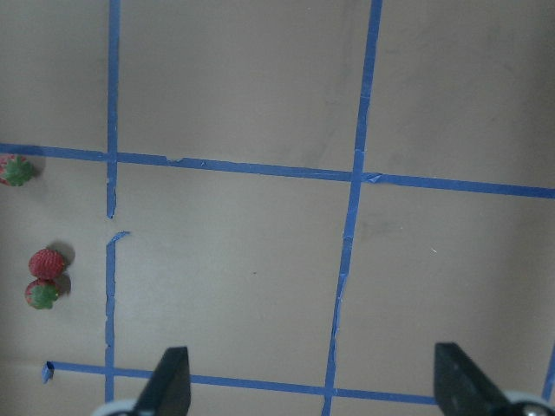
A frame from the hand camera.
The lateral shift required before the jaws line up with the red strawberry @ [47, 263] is 247 mm to the left.
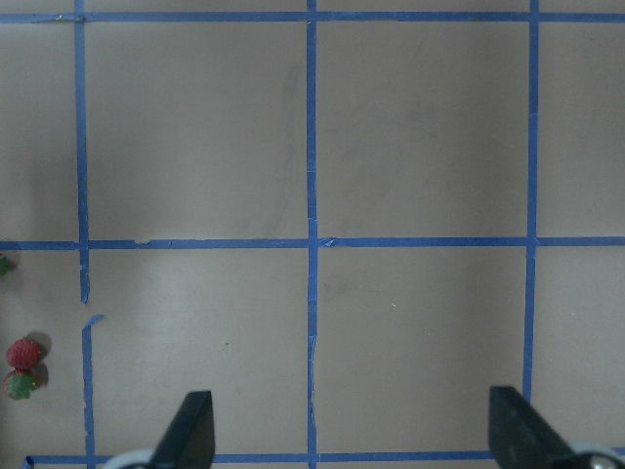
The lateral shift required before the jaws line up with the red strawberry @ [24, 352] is 315 mm to the left.
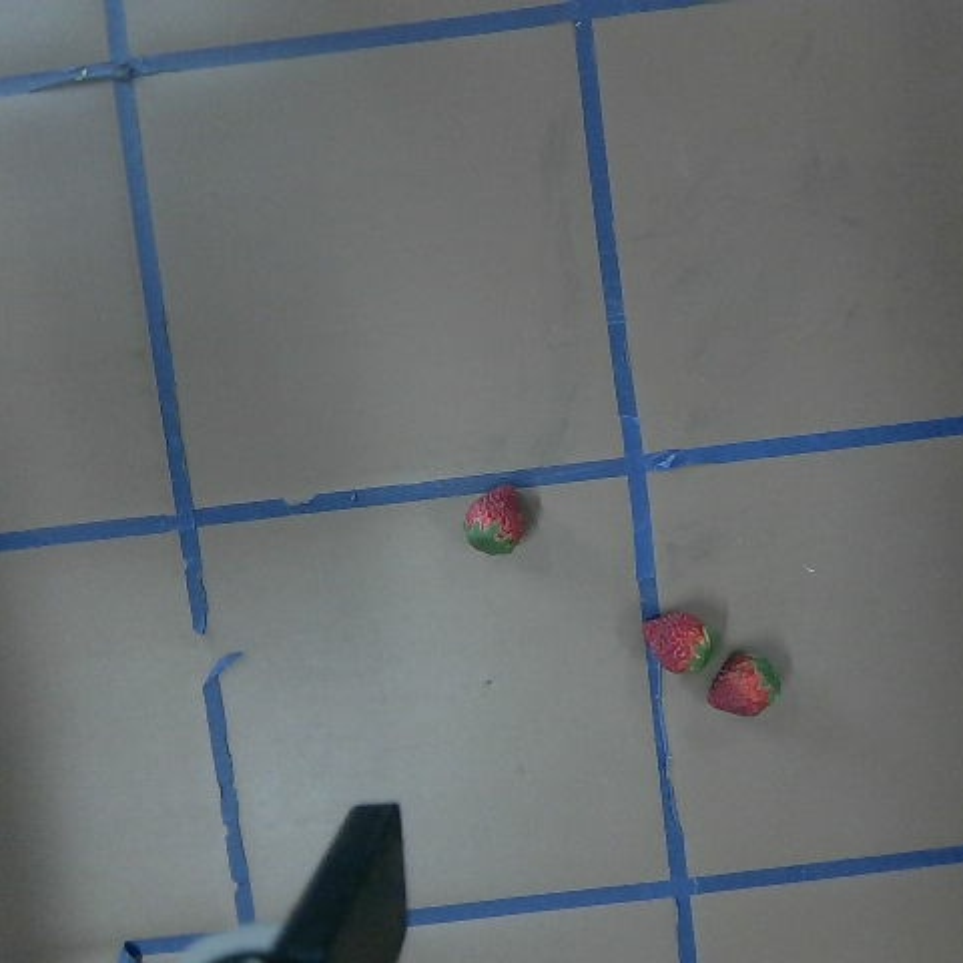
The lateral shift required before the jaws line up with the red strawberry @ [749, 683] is 56 mm to the right.
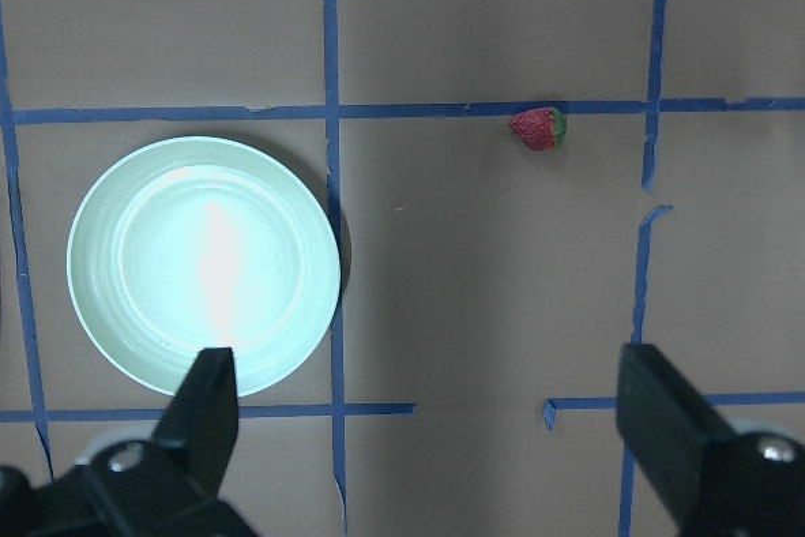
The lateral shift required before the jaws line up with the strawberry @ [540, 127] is 92 mm to the right.
